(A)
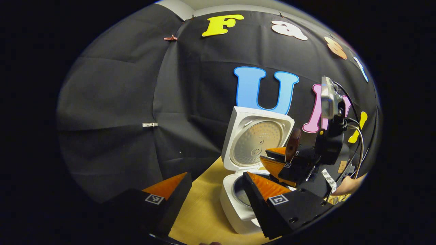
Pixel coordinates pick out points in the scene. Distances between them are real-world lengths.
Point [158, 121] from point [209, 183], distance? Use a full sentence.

The Euclidean distance from point [158, 121] to point [209, 183] measures 54.3 centimeters.

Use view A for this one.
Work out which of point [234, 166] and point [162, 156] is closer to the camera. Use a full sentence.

Out of point [234, 166] and point [162, 156], closest to the camera is point [234, 166].

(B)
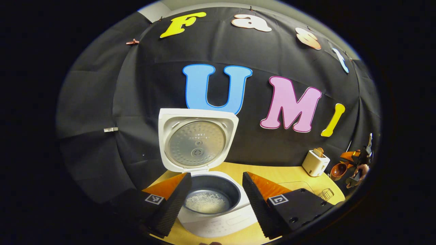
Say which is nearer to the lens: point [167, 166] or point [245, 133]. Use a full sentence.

For point [167, 166] versus point [245, 133], closer to the camera is point [167, 166].

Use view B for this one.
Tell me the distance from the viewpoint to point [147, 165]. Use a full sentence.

Point [147, 165] lies at roughly 68.1 centimeters from the camera.

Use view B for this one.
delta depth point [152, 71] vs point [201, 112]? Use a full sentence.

Taking point [201, 112] as the reference, point [152, 71] is farther away by 20.9 centimeters.

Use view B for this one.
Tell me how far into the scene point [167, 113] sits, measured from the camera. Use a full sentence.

Point [167, 113] has a depth from the camera of 25.2 centimeters.

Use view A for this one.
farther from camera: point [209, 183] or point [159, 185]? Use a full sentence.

For point [209, 183] versus point [159, 185], the deeper object is point [209, 183].

